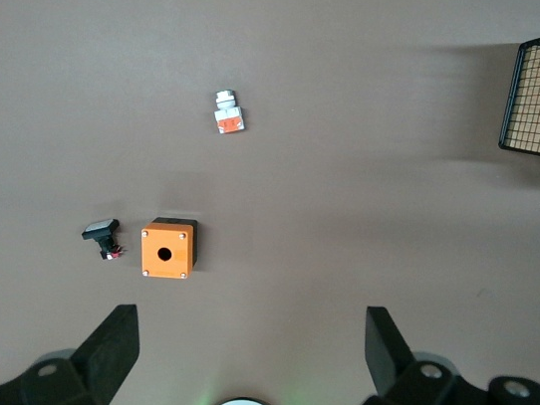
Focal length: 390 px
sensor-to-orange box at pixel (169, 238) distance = 586 millimetres.
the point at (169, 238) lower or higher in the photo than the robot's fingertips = Higher.
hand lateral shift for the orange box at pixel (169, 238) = Left: 152 millimetres.
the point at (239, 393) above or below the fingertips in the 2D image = Below.
